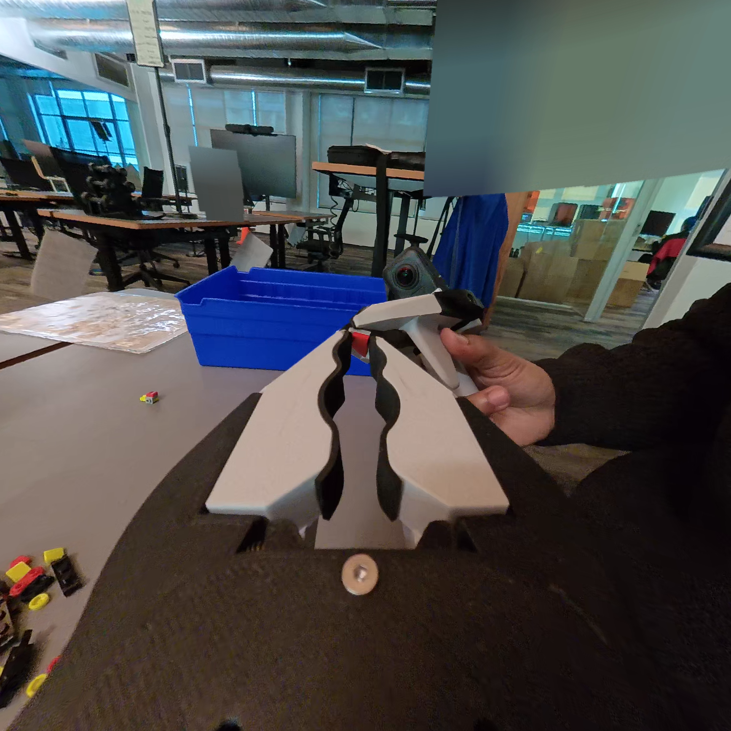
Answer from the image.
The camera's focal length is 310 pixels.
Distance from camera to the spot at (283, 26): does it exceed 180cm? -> Yes.
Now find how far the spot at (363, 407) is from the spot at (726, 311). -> Approximately 33.4cm.
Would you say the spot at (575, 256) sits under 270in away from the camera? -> Yes.
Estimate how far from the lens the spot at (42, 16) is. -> Approximately 413.3cm.
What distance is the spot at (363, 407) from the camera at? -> Approximately 38.0cm.
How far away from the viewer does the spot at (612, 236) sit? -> Approximately 349.3cm.
